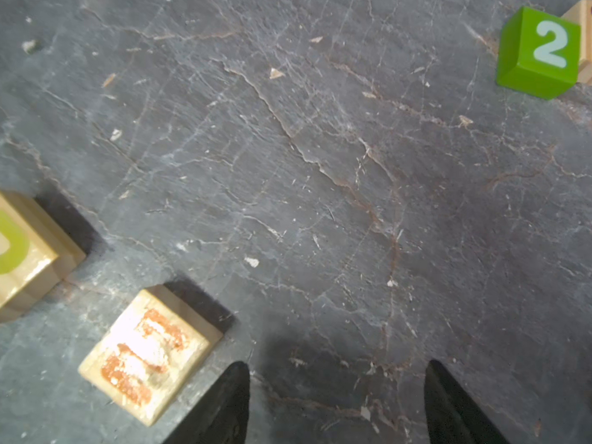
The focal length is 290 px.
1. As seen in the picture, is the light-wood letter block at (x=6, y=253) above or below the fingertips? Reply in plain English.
In the picture, the light-wood letter block at (x=6, y=253) is above the fingertips.
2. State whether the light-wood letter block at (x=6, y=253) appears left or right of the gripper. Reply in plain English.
Left, judging by the image.
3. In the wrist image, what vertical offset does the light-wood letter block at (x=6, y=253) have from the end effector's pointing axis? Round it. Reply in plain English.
Jog 4 cm up.
